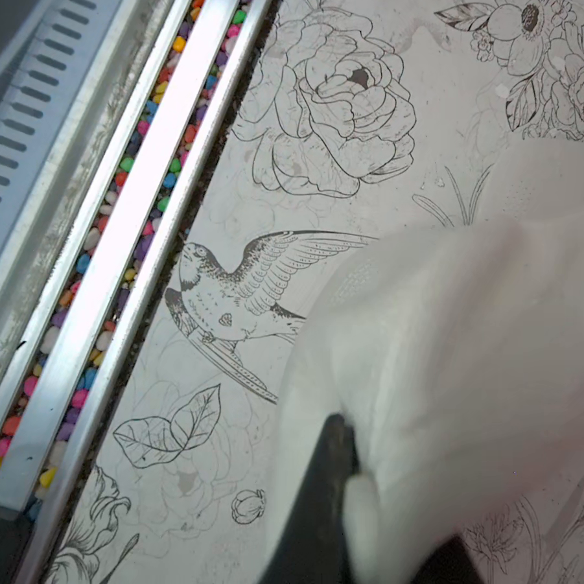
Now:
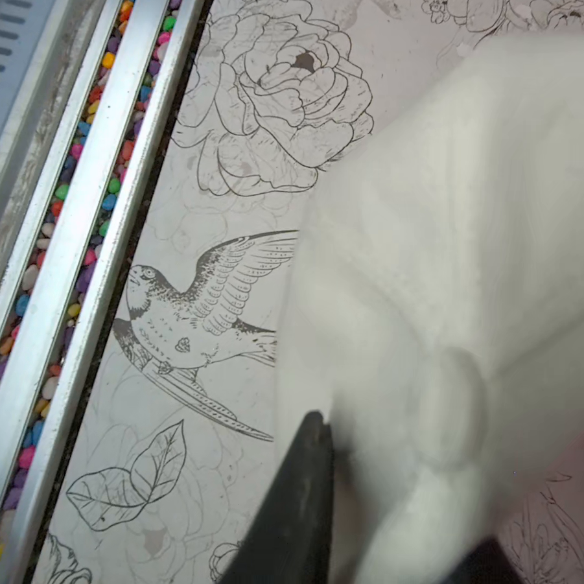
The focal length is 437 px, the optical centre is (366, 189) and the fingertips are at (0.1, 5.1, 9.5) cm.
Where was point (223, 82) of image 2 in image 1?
[284, 84]
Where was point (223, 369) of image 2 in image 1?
[258, 344]
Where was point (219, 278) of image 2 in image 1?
[263, 265]
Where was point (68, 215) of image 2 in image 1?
[131, 187]
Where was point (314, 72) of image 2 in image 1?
[367, 89]
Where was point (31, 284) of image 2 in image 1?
[92, 246]
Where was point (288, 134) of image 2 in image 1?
[337, 143]
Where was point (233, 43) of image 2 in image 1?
[297, 48]
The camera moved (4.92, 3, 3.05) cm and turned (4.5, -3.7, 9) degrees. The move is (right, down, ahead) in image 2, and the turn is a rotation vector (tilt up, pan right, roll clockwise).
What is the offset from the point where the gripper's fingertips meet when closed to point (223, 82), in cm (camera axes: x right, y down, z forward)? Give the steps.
In image 1: (284, 84)
Lens distortion: small
With the camera's turn undone = (284, 84) rotated by (-4.5, 3.7, -9) degrees = (301, 132)
Parallax in x = 301 - 223 = 78 px
Pixels from centre = 301 - 366 = -65 px
Depth = (focal length * move right - pixels from centre * move ahead) / parallax = (437 * 4.92 - (-65) * 3.05) / 78 = (2150.04 - (-198.25)) / 78 = 2348.29 / 78 = 30.1 cm
Right of the camera ~ -9.9 cm
Down from the camera ~ -6.9 cm
Offset = (right, down, depth) - fingertips = (-9.9, -6.9, 30.1) - (0.1, 5.1, 9.5) = (-10.0, -12.0, 20.6) cm
Between the fingers? no
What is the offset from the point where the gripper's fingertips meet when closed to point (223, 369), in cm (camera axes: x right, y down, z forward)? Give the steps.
In image 1: (258, 344)
Lens distortion: small
With the camera's turn undone = (258, 344) rotated by (-4.5, 3.7, -9) degrees = (313, 395)
Parallax in x = 313 - 223 = 90 px
Pixels from centre = 313 - 366 = -53 px
Depth = (focal length * move right - pixels from centre * move ahead) / parallax = (437 * 4.92 - (-53) * 3.05) / 90 = (2150.04 - (-161.65)) / 90 = 2311.69 / 90 = 25.7 cm
Right of the camera ~ -8.4 cm
Down from the camera ~ 9.9 cm
Offset = (right, down, depth) - fingertips = (-8.4, 9.9, 25.7) - (0.1, 5.1, 9.5) = (-8.5, 4.8, 16.2) cm
Between the fingers? no
